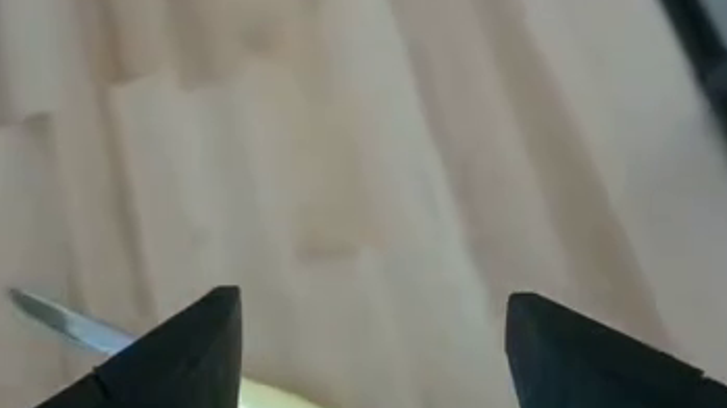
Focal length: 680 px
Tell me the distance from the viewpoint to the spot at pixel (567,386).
The camera is 9 centimeters from the spot at pixel (567,386).
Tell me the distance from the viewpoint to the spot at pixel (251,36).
The camera is 41 centimeters from the spot at pixel (251,36).
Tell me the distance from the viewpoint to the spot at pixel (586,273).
The camera is 35 centimeters from the spot at pixel (586,273).
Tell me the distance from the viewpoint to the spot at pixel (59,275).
The camera is 38 centimeters from the spot at pixel (59,275).
